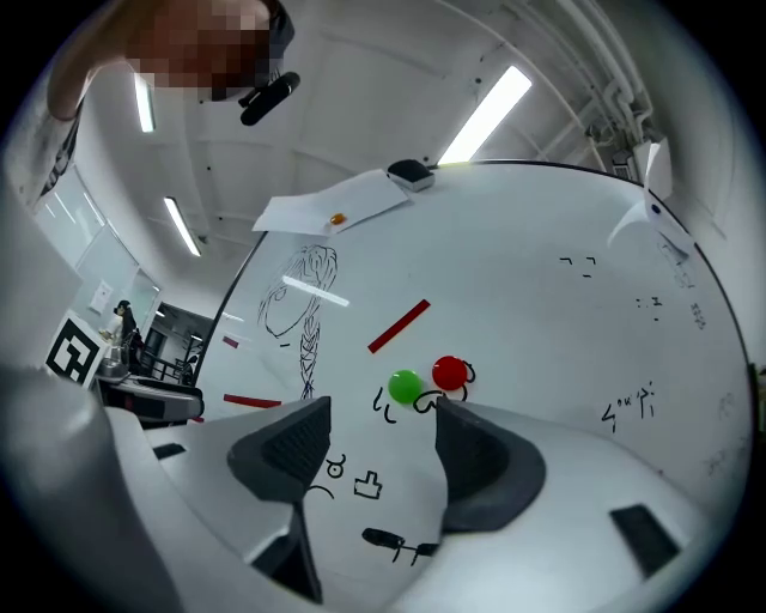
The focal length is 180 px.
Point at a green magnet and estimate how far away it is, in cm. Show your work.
Pixel: (405, 386)
Opposite edges: (391, 375), (417, 398)
Size in pixels = sqrt((417 - 391)**2 + (398 - 375)**2) = 35 px
Physical size ~ 3.1 cm
Depth = focal length * physical size / size in pixels = 180 * 3.1 / 35 = 15.9 cm
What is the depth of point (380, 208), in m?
0.31
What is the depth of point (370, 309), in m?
0.21
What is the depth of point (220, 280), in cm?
305.7
